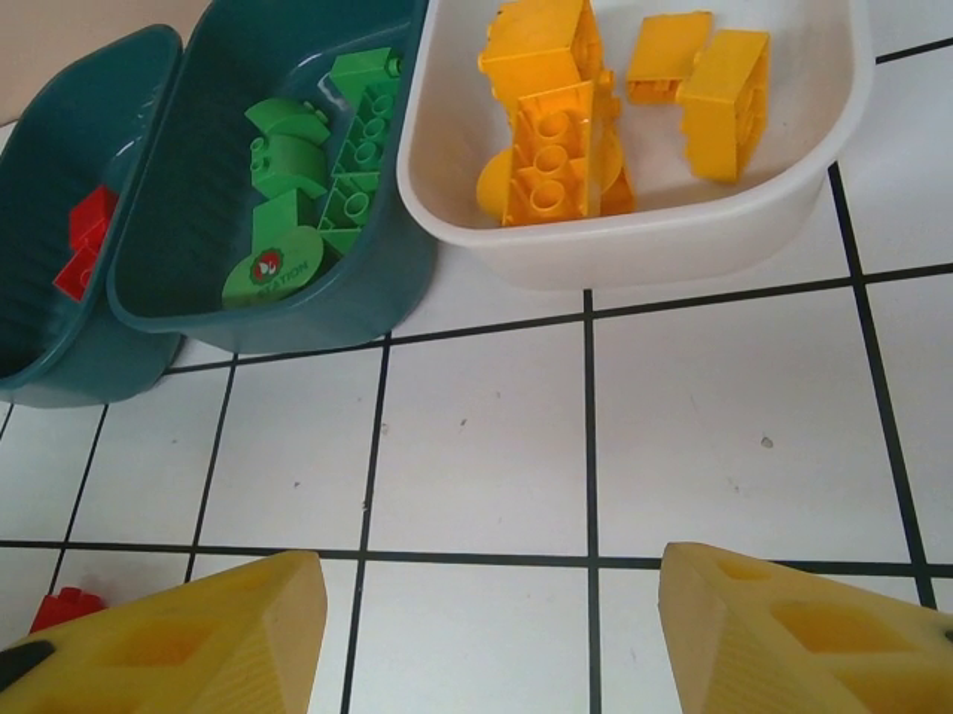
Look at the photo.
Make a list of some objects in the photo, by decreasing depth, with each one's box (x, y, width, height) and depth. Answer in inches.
- teal plastic bin: [0, 27, 180, 381], 16.9 in
- red toy block: [70, 186, 48, 65], 14.8 in
- red toy block: [54, 247, 44, 55], 14.3 in
- green toy block: [246, 98, 85, 48], 13.5 in
- teal plastic bin: [109, 0, 326, 354], 13.0 in
- green toy block: [250, 135, 78, 64], 12.9 in
- green toy block: [252, 189, 65, 62], 12.8 in
- green toy block: [329, 48, 72, 61], 12.8 in
- green toy block: [332, 80, 67, 97], 12.2 in
- red toy block: [30, 588, 77, 46], 11.4 in
- green toy block: [222, 226, 115, 83], 11.4 in
- green toy block: [319, 173, 61, 83], 10.8 in
- yellow toy block: [625, 12, 87, 92], 10.4 in
- yellow toy block: [476, 123, 160, 99], 9.8 in
- yellow toy block: [478, 0, 125, 115], 9.0 in
- yellow toy block: [502, 82, 100, 144], 8.5 in
- yellow toy block: [678, 30, 92, 153], 8.1 in
- white plastic bin: [398, 0, 476, 289], 7.3 in

